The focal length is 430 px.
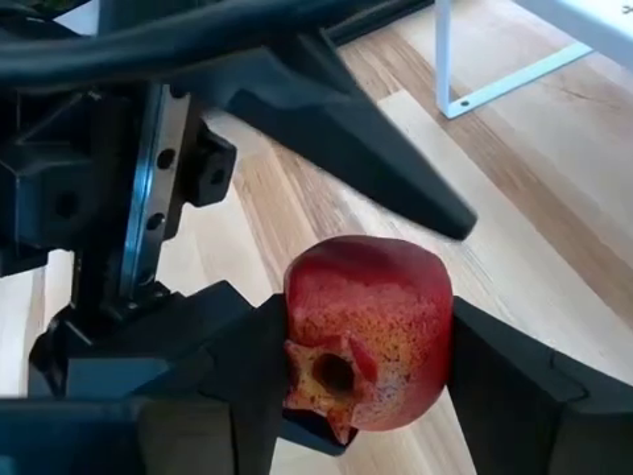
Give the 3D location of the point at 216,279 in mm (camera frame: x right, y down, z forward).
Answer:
(-73, 31, 318)

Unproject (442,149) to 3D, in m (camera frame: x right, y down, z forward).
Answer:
(0.099, -0.069, 0.333)

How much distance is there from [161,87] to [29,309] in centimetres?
32.1

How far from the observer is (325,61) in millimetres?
92

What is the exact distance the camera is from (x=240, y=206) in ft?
1.16

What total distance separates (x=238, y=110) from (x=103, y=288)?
0.08 m

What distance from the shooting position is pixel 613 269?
0.25 metres

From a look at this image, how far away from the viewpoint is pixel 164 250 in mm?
348

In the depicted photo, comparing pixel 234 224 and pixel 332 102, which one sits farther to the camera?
pixel 234 224

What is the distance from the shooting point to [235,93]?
0.268ft

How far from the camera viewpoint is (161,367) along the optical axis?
0.378 ft

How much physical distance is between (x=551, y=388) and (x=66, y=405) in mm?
61

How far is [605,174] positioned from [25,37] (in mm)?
322

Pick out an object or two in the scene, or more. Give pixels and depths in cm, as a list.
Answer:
- red pomegranate (367,346): 8.5 cm

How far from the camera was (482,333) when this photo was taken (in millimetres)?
81

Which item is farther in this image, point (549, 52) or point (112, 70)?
point (549, 52)

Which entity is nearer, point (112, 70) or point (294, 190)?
point (112, 70)

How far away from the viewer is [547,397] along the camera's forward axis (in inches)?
2.34
